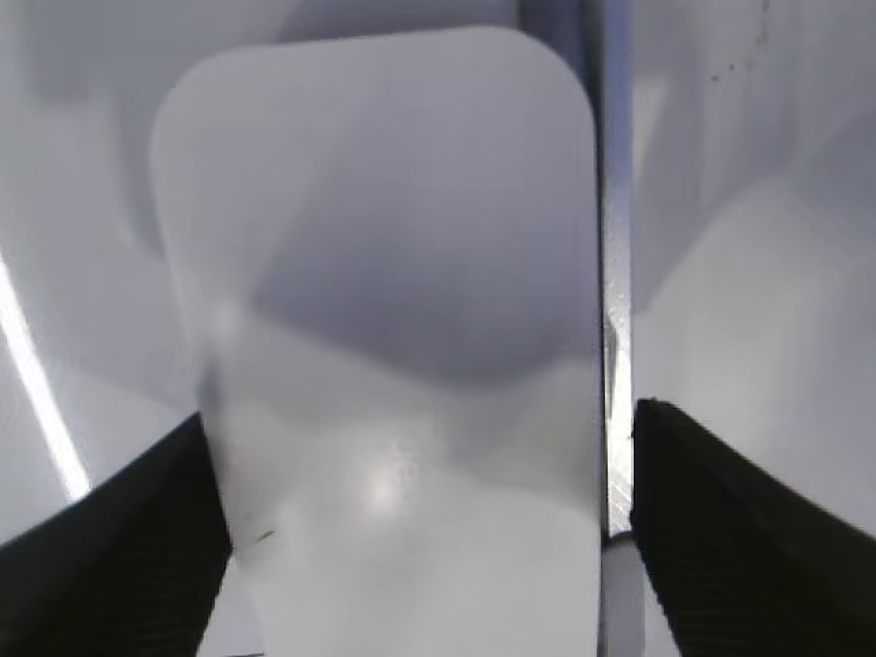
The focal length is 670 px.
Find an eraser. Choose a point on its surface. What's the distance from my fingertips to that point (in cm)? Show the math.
Where the fingertips would meet: at (434, 444), depth ≈ 12.1 cm
Eraser: at (385, 303), depth ≈ 9.6 cm
Forward = object depth - fingertip depth = 9.6 - 12.1 = -2.5 cm
Right of the fingertips ≈ -0.7 cm
Down from the fingertips ≈ -2.5 cm
Total distance = sqrt(forward^2 + right^2 + down^2) = sqrt((-2.5)^2 + (-0.7)^2 + (-2.5)^2) = 3.6 cm
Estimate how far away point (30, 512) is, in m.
0.15
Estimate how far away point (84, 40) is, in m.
0.11
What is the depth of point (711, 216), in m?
0.14
